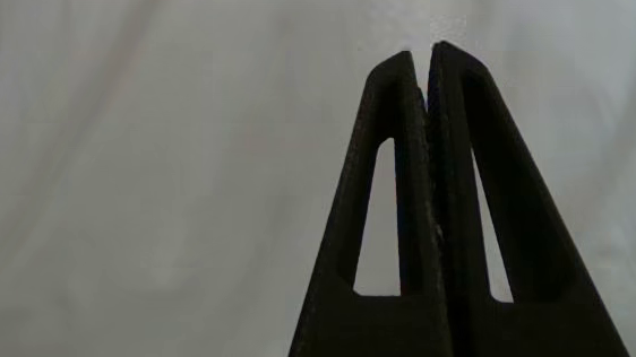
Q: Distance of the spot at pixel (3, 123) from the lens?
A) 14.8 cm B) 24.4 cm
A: B) 24.4 cm
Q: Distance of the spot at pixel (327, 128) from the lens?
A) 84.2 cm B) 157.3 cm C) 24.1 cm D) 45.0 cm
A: C) 24.1 cm
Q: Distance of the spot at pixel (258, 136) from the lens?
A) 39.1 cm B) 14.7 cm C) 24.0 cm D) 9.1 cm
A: C) 24.0 cm
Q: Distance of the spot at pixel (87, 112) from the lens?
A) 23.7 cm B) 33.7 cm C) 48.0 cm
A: A) 23.7 cm
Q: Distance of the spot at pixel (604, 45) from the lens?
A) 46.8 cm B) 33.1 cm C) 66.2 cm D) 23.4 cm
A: D) 23.4 cm
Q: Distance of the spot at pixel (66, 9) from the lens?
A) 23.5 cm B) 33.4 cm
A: A) 23.5 cm
